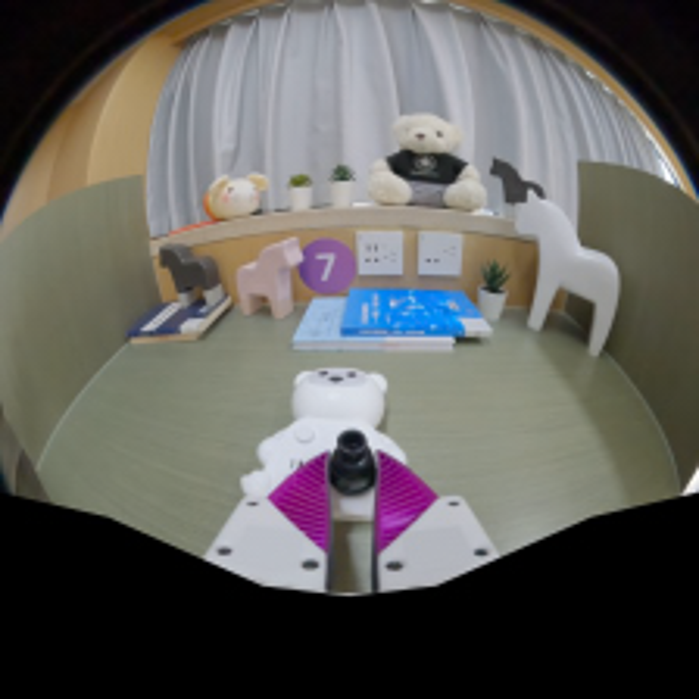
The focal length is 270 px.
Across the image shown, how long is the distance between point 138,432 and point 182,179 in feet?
3.44

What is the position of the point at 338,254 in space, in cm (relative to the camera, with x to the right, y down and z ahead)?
(-2.2, -18.3, 50.8)

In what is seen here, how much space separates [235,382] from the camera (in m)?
0.35

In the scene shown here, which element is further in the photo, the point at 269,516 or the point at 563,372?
the point at 563,372

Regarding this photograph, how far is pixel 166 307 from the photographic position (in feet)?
1.78

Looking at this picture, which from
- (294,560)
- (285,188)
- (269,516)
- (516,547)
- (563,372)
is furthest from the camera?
(285,188)

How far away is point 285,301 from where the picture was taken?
0.51 m

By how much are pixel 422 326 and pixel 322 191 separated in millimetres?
756

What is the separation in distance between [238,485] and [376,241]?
0.45 meters

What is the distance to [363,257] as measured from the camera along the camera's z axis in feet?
1.65

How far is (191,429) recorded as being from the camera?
0.27 metres

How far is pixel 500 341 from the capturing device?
0.41 meters

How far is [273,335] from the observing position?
1.499 ft

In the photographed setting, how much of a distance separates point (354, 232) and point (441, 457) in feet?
1.36

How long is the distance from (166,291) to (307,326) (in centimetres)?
44.4

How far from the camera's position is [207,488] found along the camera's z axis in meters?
0.21

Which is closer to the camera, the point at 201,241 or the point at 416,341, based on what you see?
the point at 416,341

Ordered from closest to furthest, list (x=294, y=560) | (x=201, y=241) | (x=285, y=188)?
1. (x=294, y=560)
2. (x=201, y=241)
3. (x=285, y=188)

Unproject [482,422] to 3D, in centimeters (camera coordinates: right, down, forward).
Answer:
(14.5, 8.1, 26.8)

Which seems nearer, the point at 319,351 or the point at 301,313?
the point at 319,351

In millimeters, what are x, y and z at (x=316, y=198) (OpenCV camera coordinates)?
(-124, -560, 903)

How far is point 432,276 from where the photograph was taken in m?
0.51

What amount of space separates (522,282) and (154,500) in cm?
71.5
